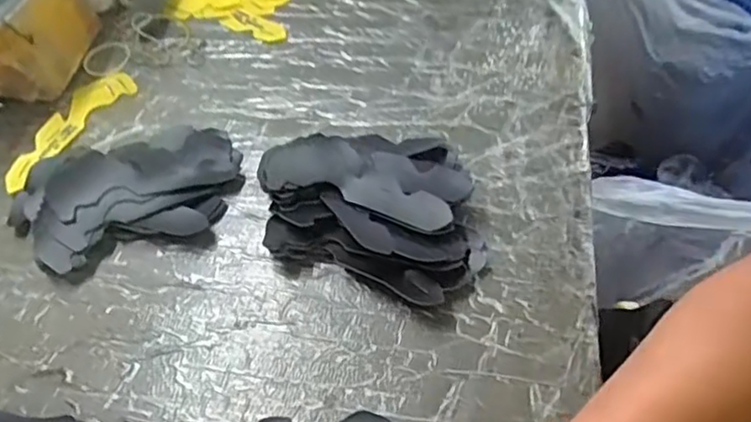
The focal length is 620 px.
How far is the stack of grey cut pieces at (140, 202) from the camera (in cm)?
49.8
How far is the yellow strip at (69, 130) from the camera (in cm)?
56.6
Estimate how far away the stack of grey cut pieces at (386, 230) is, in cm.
47.5
